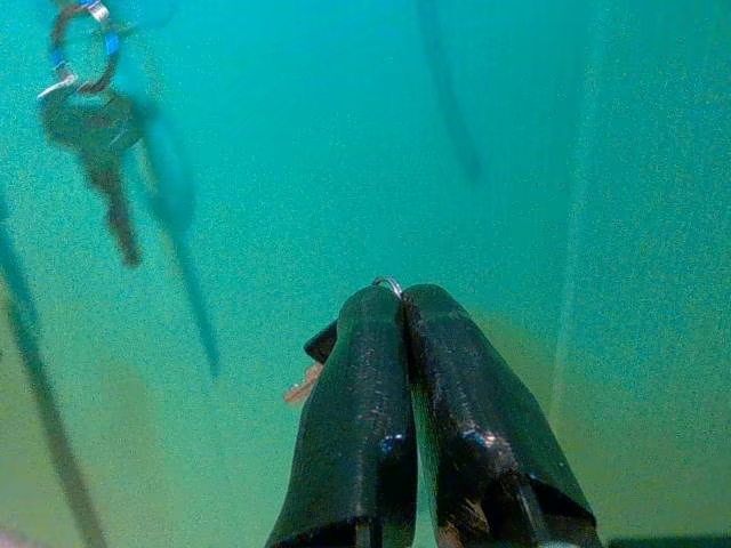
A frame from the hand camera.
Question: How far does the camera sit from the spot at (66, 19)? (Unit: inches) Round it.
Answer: 5 in.

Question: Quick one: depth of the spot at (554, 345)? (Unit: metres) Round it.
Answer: 0.12 m.

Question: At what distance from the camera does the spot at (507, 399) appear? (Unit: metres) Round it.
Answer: 0.07 m.

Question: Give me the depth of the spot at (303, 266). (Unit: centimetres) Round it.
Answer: 14 cm.

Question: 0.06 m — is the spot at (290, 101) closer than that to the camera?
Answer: No.

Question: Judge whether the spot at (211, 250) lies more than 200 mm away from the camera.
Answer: No.

